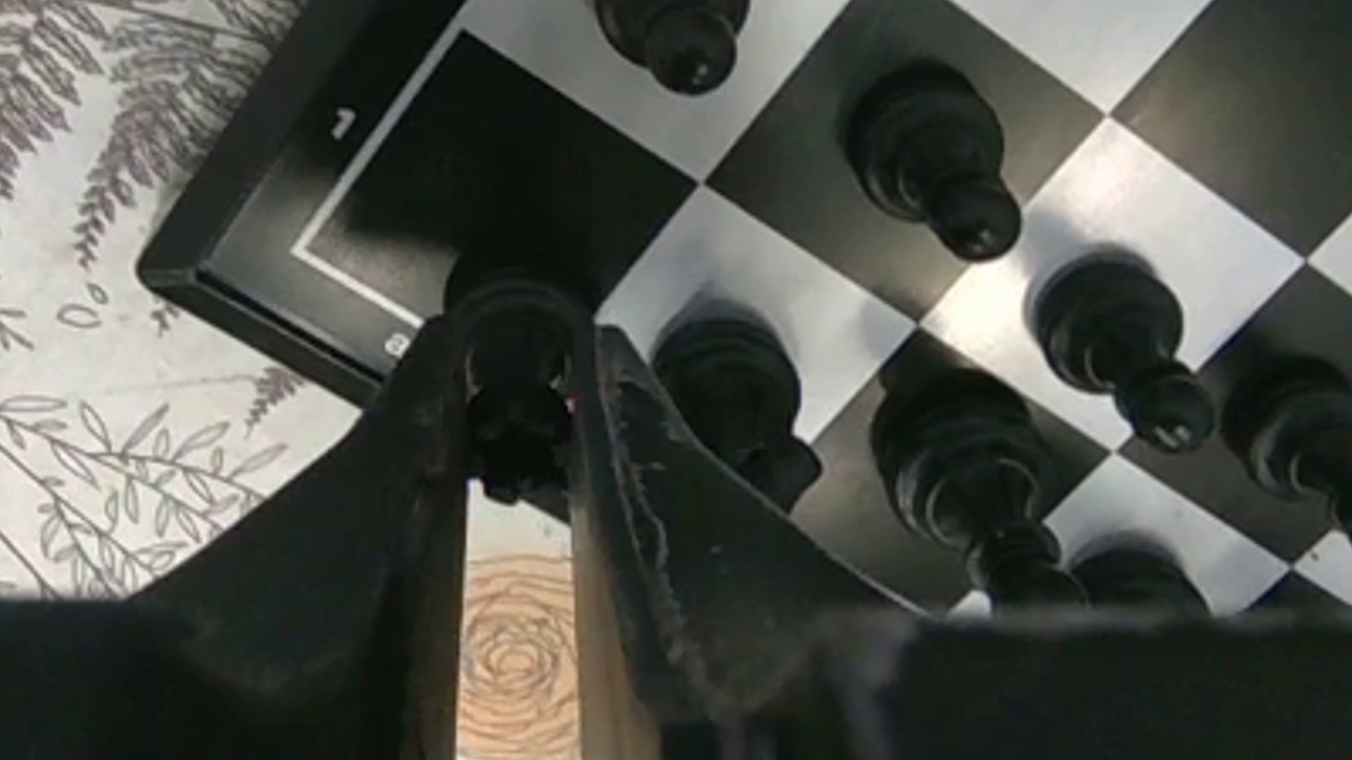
Could you tell me whether the black chessman at x=1113, y=322 would fit into a gap 2.9 centimeters wide? Write 1 for yes and 0 for no.
1

What is the true length of the black chessman at x=1113, y=322, not its size in pixels (cm)? Reply in plain English.
The object referred to as the black chessman at x=1113, y=322 is roughly 2.3 centimeters long.

What distance is the black chessman at x=1113, y=322 from the camera at (cm)? Reply in plain English.
Along the camera's viewing axis, the black chessman at x=1113, y=322 is 16.2 centimeters out.

